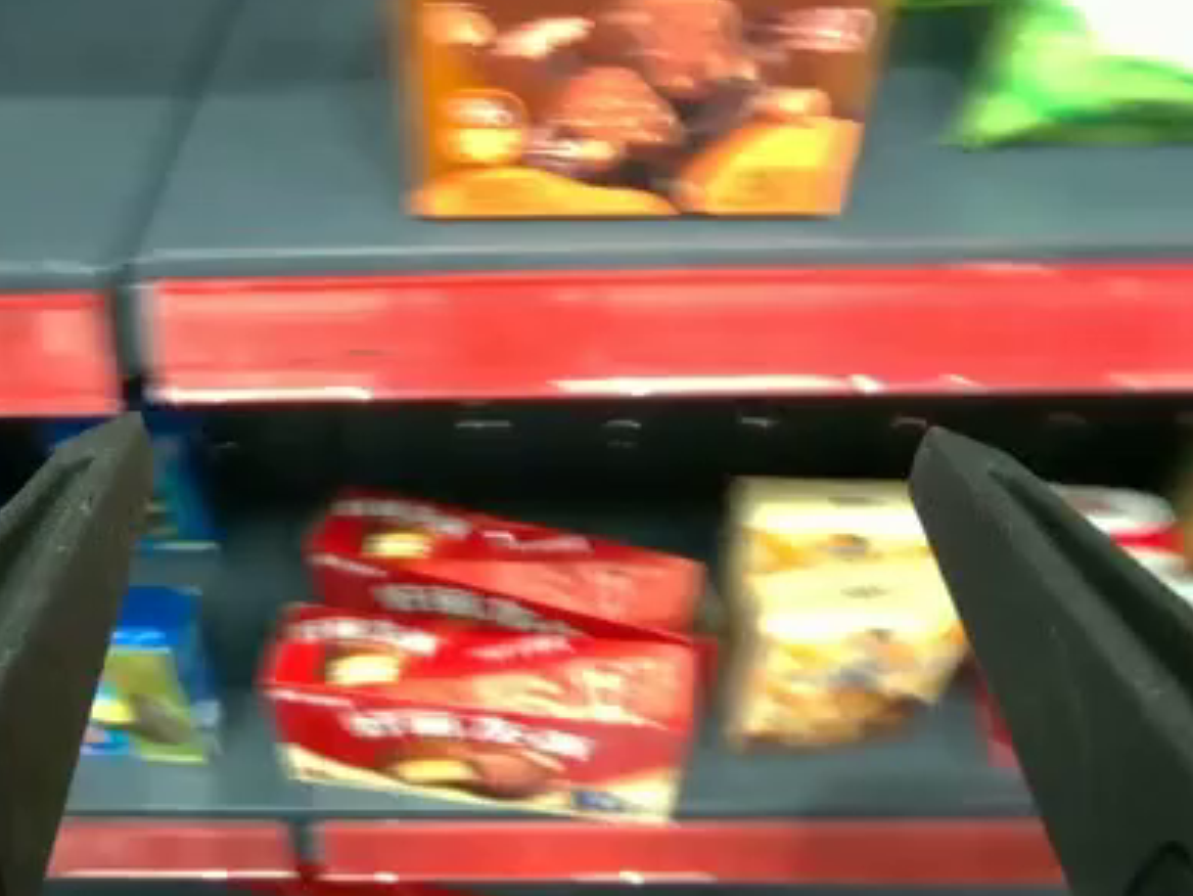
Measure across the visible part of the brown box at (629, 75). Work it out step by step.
Actual size ≈ 13.9 cm
Endpoints: (406, 75), (875, 75)
Size in pixels = 875 - 406 = 469 px
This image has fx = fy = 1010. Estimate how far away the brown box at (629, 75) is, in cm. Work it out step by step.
Depth = focal length × actual size / size in pixels = 1010 × 13.9 / 469 = 29.9 cm
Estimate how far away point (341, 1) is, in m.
0.403
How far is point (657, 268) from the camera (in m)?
0.315
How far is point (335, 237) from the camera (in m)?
0.313
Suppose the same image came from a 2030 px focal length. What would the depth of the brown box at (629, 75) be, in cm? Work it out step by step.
Depth = focal length × actual size / size in pixels = 2030 × 13.9 / 469 = 60.2 cm
